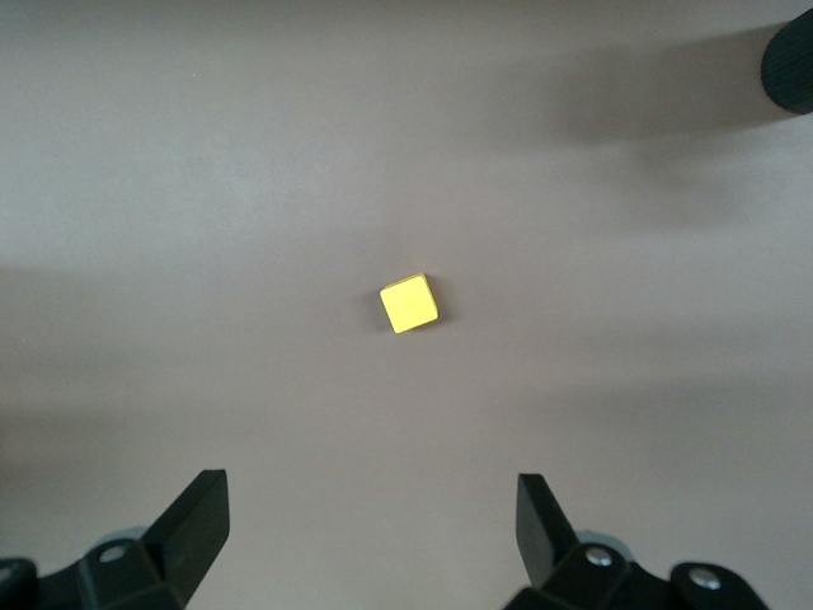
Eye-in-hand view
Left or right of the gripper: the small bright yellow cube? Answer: Right.
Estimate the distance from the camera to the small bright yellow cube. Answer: 20.7 in.
